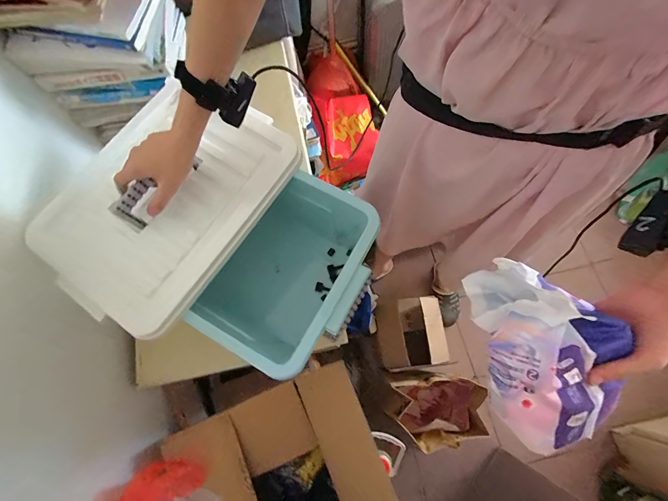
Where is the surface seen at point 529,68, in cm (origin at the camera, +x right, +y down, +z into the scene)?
(17.1, -15.9, 27.8)

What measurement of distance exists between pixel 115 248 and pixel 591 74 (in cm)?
63.1

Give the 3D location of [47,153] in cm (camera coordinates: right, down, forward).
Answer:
(-68.3, -23.0, 75.3)

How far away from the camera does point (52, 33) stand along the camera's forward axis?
0.57 m

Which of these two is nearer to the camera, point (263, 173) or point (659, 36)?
point (659, 36)

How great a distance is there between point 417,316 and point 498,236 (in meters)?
0.59

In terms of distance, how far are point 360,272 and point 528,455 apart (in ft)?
3.92

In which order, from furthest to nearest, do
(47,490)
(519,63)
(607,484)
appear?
(607,484) → (47,490) → (519,63)

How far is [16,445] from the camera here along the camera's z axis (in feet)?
2.15

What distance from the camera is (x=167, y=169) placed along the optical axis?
16.80 inches

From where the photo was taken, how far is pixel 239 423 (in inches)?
26.20

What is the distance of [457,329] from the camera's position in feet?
4.15

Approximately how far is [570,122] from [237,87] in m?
0.39

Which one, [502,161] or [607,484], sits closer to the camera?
[502,161]

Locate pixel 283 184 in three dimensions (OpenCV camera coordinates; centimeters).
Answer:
(-8.6, -11.1, 53.0)

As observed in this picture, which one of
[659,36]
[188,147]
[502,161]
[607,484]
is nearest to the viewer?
[659,36]

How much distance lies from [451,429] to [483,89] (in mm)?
942

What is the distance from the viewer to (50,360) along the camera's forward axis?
2.411 feet

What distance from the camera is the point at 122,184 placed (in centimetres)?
46.5

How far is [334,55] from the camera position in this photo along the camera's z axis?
1342 mm

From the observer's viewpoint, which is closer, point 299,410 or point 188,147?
point 188,147

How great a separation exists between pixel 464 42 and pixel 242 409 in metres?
0.73

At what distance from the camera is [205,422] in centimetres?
65.2
